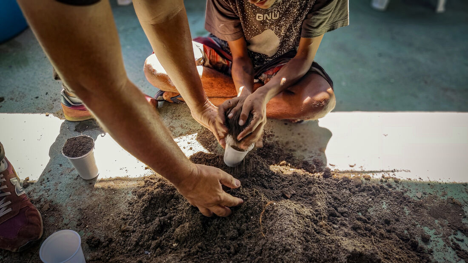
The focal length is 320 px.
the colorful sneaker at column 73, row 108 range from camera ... 32.3in
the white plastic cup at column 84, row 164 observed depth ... 26.6in
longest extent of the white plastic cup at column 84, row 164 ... 3.6in
